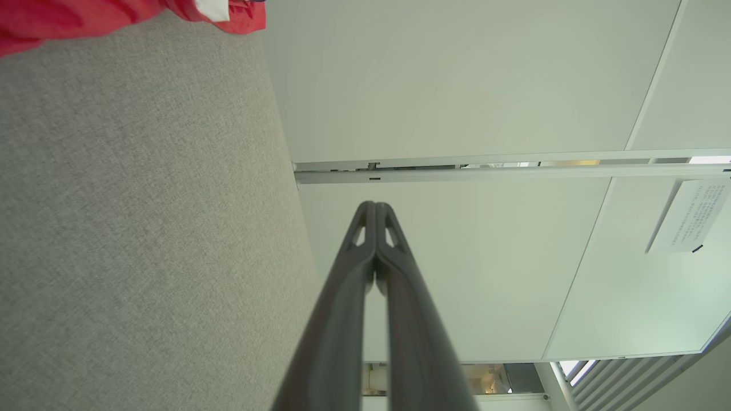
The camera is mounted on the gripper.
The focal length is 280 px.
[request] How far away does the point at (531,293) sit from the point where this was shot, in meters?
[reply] 1.103 meters.
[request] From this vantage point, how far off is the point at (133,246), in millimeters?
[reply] 164 millimeters.
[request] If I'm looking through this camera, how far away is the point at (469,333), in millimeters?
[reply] 1238 millimeters.
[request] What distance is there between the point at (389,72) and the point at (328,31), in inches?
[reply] 7.1 inches.
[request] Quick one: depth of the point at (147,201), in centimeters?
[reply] 17.5 centimeters.
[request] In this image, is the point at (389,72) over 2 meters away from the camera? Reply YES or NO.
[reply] NO.
